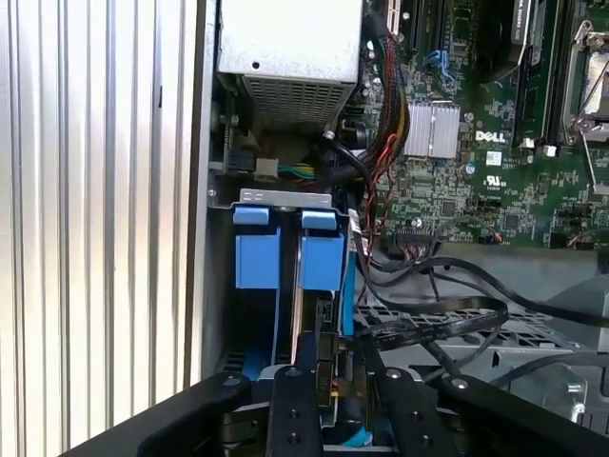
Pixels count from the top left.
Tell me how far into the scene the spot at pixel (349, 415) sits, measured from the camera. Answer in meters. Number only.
0.197
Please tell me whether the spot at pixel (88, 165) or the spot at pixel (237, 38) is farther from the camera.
spot at pixel (88, 165)
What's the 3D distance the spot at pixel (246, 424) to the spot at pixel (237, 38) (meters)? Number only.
0.151
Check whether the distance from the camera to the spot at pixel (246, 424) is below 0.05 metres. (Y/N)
N
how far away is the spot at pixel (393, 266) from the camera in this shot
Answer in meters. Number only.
0.322
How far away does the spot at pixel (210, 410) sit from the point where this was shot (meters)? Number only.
0.101
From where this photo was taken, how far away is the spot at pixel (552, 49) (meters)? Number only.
0.285
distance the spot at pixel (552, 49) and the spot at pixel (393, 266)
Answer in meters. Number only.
0.207
